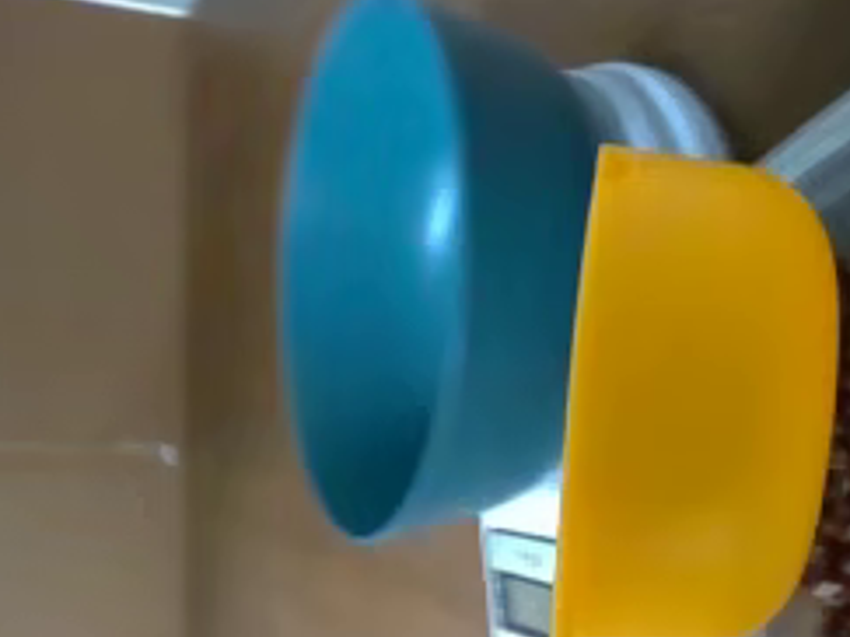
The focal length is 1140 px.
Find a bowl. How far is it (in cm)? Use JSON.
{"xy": [494, 131], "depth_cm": 29.2}
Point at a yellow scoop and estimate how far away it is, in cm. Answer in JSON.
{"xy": [704, 372], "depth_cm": 12.8}
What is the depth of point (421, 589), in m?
0.581
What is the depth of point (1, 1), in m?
1.016
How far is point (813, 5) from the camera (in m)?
0.325
